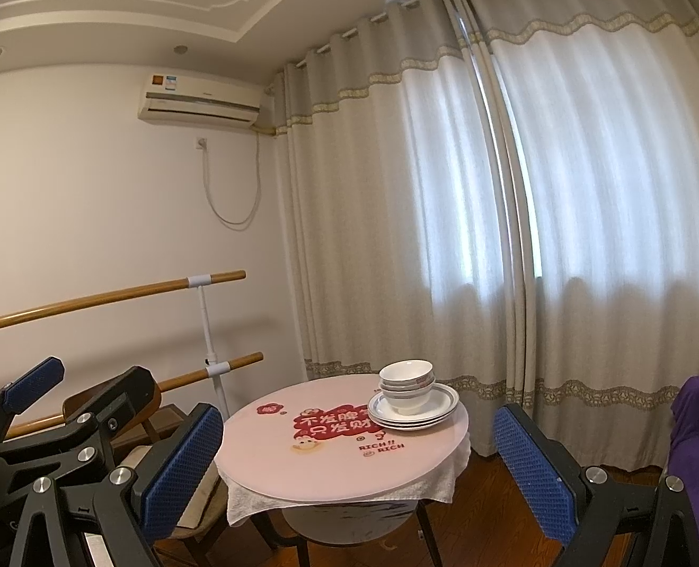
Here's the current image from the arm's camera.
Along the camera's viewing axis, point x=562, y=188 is 1044 mm out.
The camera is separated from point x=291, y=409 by 816 mm.
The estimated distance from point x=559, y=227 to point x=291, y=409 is 1168 mm.
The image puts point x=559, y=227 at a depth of 1081 mm.
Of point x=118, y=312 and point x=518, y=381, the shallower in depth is point x=518, y=381.
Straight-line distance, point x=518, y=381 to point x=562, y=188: 832 mm.
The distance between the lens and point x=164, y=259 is 1660 mm.
